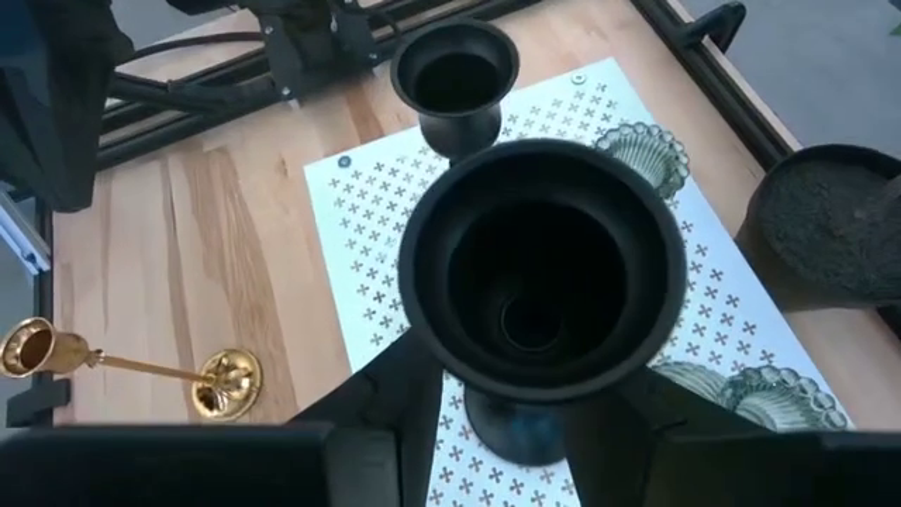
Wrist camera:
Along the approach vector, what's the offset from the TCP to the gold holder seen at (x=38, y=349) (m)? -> 0.123 m.
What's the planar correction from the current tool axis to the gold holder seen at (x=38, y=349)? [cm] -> 24.3 cm left; 8.3 cm down.
